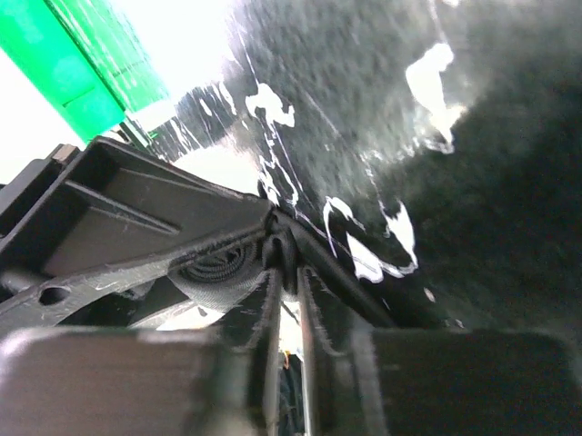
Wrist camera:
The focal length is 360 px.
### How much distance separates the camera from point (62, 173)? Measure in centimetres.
14.0 centimetres

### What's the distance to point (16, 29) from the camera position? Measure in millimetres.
346 millimetres

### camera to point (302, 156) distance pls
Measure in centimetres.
8.7 centimetres

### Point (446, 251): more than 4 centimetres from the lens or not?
yep

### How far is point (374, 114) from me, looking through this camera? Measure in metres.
0.055 metres

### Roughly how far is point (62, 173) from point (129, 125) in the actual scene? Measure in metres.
0.426 metres

